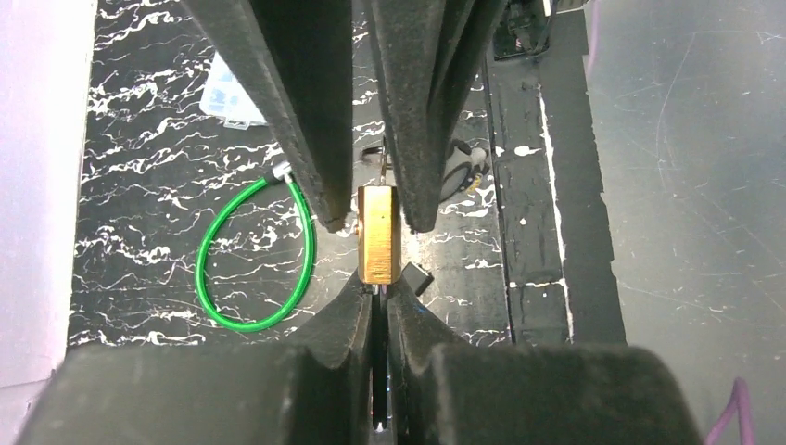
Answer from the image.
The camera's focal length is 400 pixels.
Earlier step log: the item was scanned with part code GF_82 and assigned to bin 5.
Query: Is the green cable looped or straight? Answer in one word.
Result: Looped
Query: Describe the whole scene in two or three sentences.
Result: Dark gripper fingers reach over a black surface with white marble-like veins, with a small gold-coloured block between them. A green cable lies in a loop on the left, near a pale translucent case, and a grey and black item sits behind the fingers. A plain grey area fills the right side, with a bit of purple cord at the lower corner.
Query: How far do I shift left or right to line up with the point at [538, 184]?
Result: 7.5 inches to the right
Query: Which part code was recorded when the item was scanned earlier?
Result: GF_82
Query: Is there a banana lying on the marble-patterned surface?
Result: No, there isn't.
